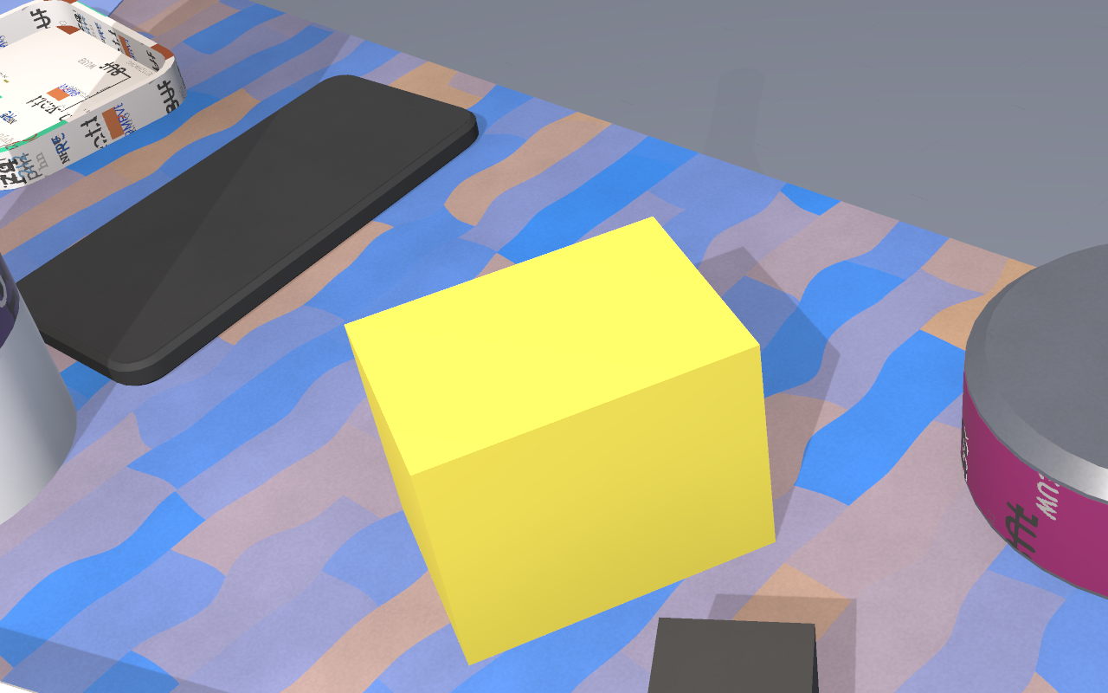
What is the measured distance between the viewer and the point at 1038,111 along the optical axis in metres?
1.91

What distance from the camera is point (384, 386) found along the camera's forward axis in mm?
283

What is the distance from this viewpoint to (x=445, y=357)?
0.29 meters

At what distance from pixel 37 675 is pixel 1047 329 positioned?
0.23 m

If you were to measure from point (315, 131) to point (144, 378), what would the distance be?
0.385ft

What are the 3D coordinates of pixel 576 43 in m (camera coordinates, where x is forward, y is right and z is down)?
(2.259, 0.035, -0.481)

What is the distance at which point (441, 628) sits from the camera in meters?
0.31

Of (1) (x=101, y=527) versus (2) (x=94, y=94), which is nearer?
(1) (x=101, y=527)

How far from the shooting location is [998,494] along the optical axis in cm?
29.1

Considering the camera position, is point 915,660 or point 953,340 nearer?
point 915,660

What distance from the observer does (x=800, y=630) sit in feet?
0.84

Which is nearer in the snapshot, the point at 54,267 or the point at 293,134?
the point at 54,267

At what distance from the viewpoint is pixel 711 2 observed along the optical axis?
7.534 ft

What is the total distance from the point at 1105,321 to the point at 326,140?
257mm

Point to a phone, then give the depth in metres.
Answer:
(239, 226), 0.429 metres

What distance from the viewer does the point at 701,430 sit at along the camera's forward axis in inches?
11.15

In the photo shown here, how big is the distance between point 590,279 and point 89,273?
0.19 metres

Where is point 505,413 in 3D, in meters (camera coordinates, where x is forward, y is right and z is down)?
(0.272, -0.009, 0.013)
